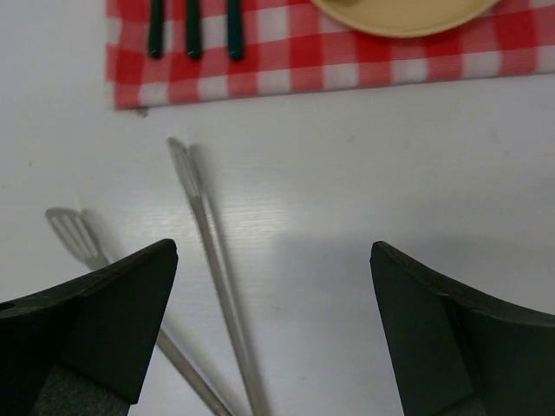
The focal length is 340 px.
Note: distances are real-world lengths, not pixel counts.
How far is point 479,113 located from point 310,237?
17.5 cm

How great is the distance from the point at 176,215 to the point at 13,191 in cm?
17.1

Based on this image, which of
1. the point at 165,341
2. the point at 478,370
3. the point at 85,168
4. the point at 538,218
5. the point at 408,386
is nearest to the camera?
the point at 478,370

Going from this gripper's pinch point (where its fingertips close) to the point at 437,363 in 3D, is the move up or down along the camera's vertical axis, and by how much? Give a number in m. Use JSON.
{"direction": "down", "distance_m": 0.021}

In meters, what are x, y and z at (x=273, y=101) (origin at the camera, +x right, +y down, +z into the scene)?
(-0.010, -0.093, 0.304)

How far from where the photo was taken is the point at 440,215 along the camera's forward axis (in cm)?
28.1

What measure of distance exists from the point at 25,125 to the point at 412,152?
0.368 m

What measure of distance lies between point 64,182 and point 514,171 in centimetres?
40.2

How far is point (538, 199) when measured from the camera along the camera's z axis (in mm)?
272

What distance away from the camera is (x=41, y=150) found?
1.079 ft

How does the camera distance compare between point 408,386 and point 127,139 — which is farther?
point 127,139

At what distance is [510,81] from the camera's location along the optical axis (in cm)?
28.0

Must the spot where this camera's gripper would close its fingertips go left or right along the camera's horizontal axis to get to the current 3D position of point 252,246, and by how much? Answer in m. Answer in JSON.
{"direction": "left", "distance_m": 0.022}

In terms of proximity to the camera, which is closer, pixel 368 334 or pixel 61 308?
pixel 61 308

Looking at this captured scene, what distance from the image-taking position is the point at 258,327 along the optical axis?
293 millimetres

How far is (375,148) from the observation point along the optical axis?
0.290 meters

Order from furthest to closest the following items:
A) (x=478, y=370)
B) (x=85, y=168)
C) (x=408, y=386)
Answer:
(x=85, y=168) → (x=408, y=386) → (x=478, y=370)

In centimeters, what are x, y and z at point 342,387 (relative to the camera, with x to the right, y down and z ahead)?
(4.8, 15.2, 28.2)

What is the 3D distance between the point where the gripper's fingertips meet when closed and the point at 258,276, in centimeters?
15.4

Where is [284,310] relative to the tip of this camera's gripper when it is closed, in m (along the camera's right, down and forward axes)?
(0.005, 0.071, 0.142)

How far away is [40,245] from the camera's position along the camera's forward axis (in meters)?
0.322

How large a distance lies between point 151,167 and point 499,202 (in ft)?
0.995

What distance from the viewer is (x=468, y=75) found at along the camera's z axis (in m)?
0.279

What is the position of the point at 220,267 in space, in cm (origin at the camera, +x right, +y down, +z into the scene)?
(-5.7, 5.5, 30.0)

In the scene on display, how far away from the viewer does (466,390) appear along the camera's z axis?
7.2 cm

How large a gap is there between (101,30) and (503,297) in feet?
1.430

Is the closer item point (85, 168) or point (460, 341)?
point (460, 341)
